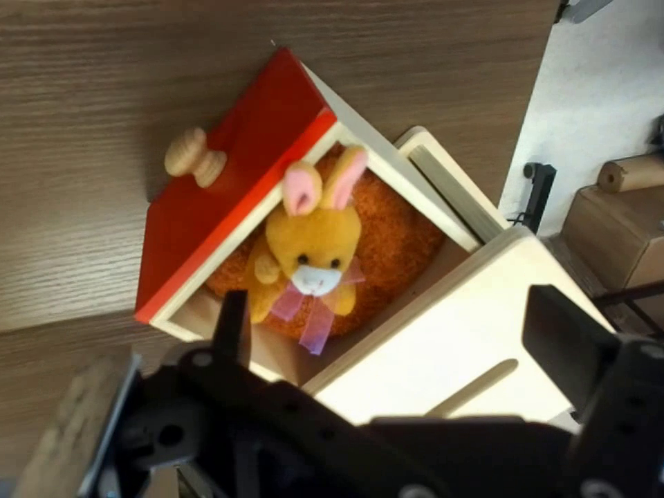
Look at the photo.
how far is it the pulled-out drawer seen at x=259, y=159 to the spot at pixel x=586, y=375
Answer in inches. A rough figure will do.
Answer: 5
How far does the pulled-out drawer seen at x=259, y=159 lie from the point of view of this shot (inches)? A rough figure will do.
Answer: 8
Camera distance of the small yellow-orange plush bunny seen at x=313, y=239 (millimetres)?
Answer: 190
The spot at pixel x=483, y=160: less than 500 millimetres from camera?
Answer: Yes.
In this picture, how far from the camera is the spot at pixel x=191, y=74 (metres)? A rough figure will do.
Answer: 0.25
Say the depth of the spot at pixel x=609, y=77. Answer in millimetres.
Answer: 1350
